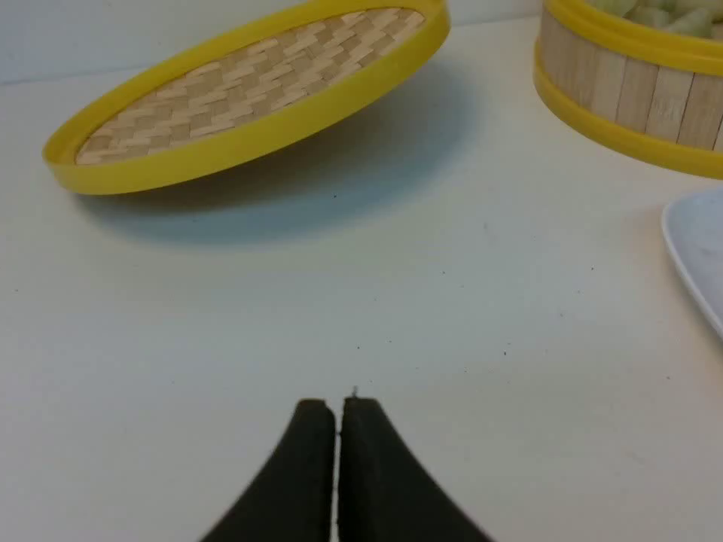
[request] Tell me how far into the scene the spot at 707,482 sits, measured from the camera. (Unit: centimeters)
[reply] about 24.7 centimeters
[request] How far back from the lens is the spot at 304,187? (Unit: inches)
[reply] about 15.8 inches
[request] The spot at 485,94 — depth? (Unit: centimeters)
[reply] about 47.4 centimeters
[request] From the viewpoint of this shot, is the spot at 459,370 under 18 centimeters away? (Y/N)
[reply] N
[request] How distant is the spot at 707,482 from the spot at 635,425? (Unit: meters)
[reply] about 0.030 meters
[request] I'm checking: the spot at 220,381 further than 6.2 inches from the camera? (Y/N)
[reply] Y
